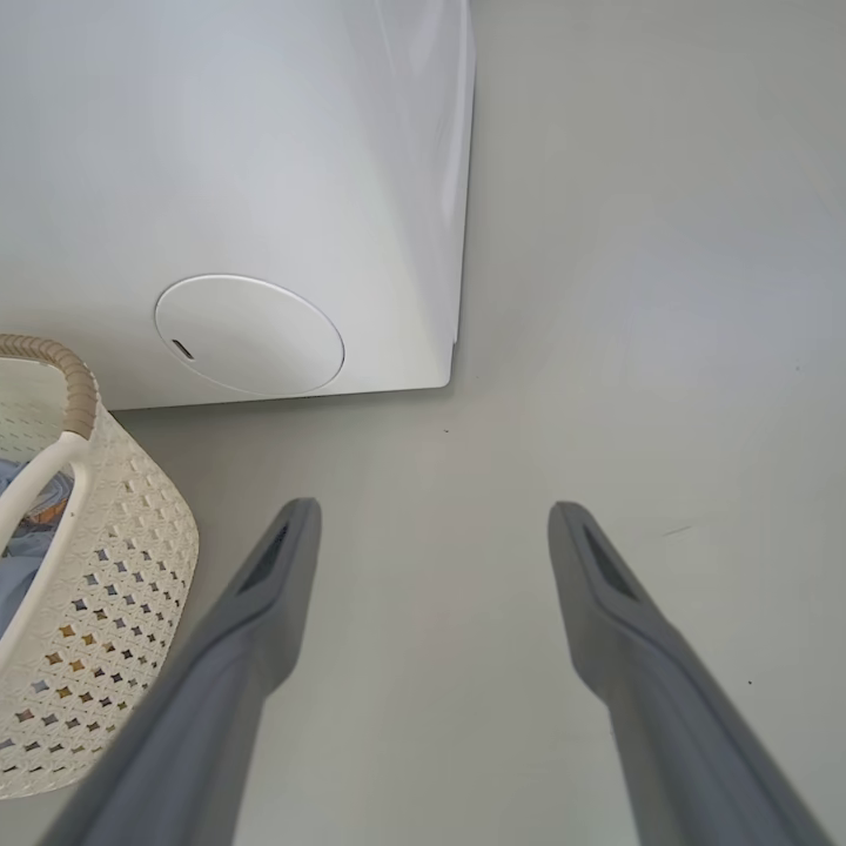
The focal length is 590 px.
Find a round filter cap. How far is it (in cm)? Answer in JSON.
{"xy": [249, 335], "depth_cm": 31.8}
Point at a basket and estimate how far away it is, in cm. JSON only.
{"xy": [134, 554], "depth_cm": 28.4}
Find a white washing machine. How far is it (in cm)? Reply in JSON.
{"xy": [134, 176], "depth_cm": 23.4}
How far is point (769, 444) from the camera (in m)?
0.312
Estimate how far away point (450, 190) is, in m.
0.375
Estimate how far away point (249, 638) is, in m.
0.072
